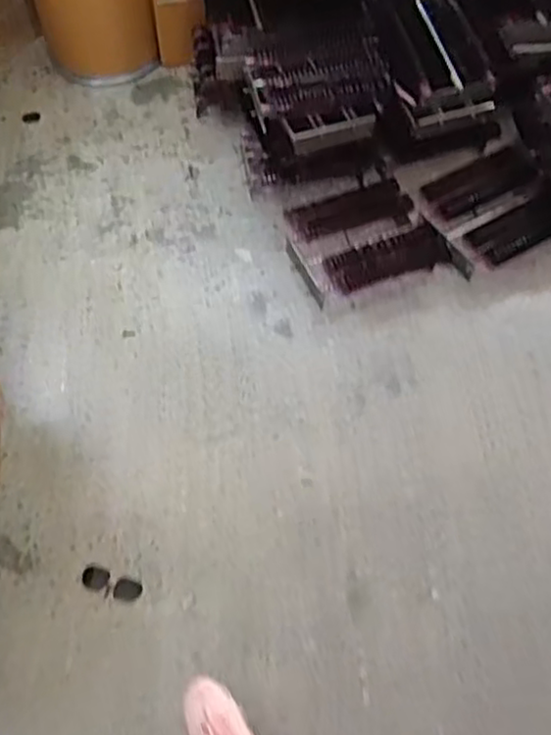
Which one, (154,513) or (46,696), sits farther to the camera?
(154,513)

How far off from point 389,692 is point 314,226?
1.01 metres

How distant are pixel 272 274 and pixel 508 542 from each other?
80.0 cm

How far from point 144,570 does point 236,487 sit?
248 millimetres

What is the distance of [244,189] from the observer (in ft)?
6.11

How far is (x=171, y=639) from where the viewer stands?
1.27 metres

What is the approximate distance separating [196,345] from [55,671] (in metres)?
0.73

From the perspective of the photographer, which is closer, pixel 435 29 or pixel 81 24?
pixel 435 29

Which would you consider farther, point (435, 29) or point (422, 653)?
point (435, 29)

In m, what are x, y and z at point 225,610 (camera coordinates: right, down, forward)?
(-0.094, 0.455, 1.308)

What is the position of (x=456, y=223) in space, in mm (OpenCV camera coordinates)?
(433, -347, 1717)

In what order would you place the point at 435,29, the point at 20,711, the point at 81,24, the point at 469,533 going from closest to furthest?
the point at 20,711
the point at 469,533
the point at 435,29
the point at 81,24

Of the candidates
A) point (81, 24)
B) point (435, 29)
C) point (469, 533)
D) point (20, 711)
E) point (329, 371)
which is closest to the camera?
point (20, 711)

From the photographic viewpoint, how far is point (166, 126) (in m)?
1.97

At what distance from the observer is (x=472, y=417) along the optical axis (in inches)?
60.06

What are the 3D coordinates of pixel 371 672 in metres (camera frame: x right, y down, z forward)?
(0.168, 0.544, 1.259)

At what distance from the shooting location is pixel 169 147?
1.93 meters

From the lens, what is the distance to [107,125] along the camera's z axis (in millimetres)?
1981

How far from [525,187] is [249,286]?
2.437 feet

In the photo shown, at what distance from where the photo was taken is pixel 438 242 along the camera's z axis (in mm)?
1683

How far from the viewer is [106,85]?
6.872 ft

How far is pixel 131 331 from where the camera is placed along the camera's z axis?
1.62 meters

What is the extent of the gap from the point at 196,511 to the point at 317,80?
3.380 feet
